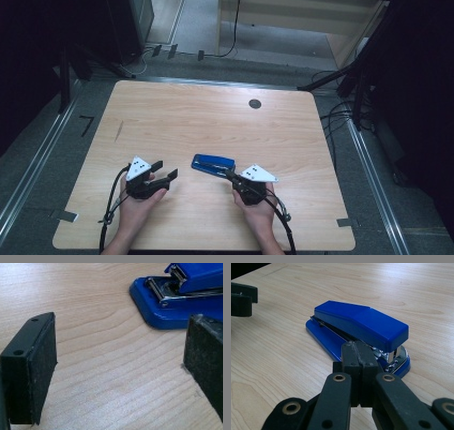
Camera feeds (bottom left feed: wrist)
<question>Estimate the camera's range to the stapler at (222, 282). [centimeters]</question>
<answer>~17.7 centimeters</answer>
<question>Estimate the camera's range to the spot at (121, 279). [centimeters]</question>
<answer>~20.5 centimeters</answer>
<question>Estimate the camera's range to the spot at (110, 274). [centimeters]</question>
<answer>~20.6 centimeters</answer>
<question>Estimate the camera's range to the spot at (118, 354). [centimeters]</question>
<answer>~15.3 centimeters</answer>
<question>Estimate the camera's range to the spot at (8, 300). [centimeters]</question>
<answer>~15.7 centimeters</answer>
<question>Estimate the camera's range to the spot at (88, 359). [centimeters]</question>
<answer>~14.5 centimeters</answer>
